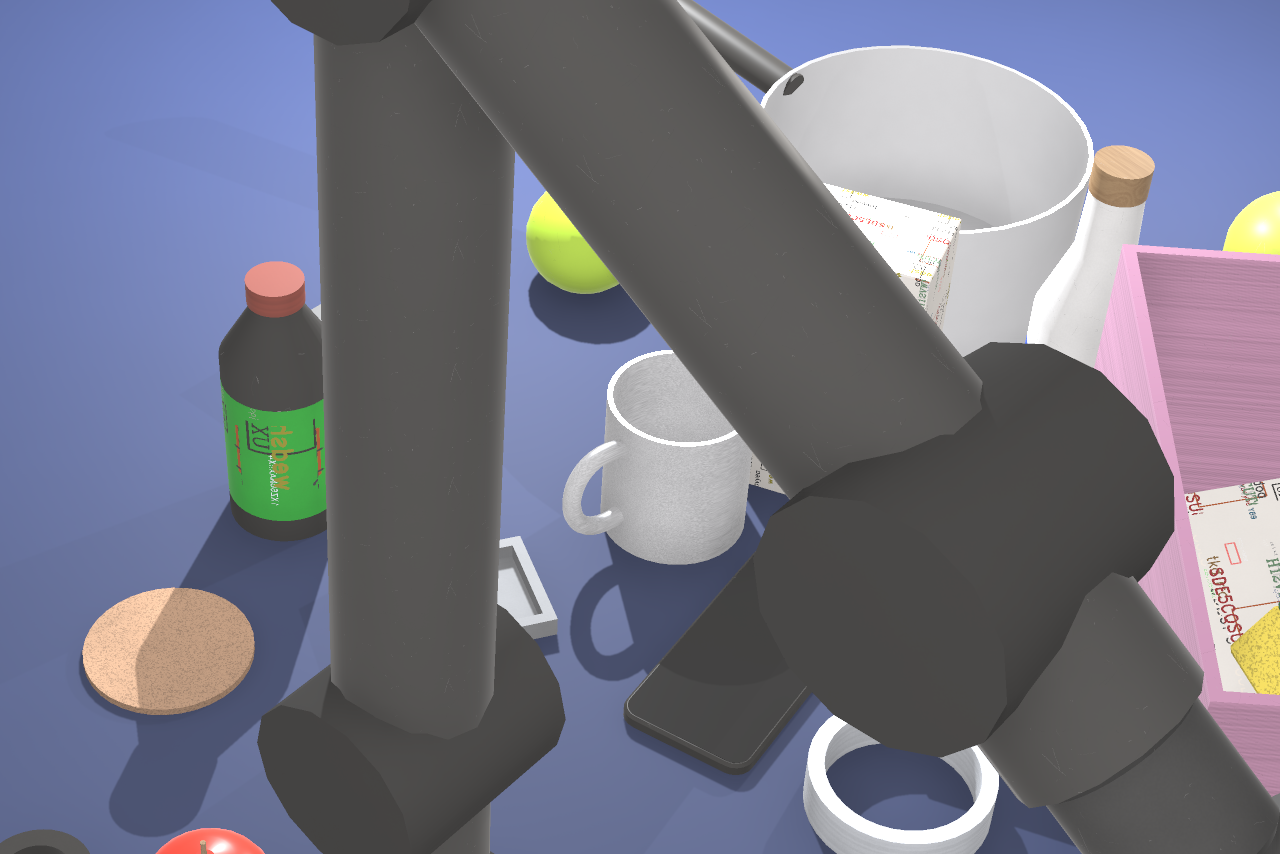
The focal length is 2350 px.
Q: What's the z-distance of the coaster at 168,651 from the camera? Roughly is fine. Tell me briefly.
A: Around 119 cm.
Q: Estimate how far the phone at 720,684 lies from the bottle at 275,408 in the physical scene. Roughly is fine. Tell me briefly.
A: ~27 cm
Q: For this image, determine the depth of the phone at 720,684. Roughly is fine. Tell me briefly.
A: 119 cm or so.
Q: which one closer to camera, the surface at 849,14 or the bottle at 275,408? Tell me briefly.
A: The bottle at 275,408, I think.
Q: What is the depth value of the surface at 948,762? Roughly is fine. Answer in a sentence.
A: It's 116 cm away.
